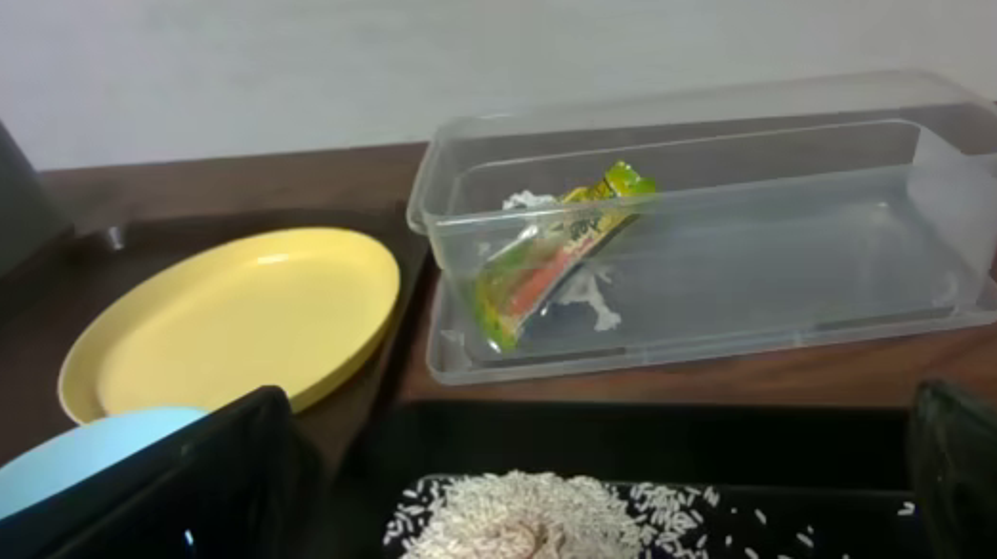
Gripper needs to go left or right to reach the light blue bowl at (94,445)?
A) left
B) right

A

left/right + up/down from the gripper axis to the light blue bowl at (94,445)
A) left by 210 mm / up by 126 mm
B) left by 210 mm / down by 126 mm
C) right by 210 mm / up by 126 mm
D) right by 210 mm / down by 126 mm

B

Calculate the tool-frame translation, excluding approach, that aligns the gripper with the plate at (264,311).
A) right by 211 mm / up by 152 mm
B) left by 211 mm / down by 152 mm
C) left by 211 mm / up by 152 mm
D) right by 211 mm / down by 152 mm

B

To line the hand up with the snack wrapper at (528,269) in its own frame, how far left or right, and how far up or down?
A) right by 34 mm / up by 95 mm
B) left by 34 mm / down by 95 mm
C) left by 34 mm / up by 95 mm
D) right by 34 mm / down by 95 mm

B

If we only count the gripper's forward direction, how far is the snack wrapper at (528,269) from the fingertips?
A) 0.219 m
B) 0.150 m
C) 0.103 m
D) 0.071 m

A

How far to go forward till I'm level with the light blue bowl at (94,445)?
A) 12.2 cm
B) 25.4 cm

A

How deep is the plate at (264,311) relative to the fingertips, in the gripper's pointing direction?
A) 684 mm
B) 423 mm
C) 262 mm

C

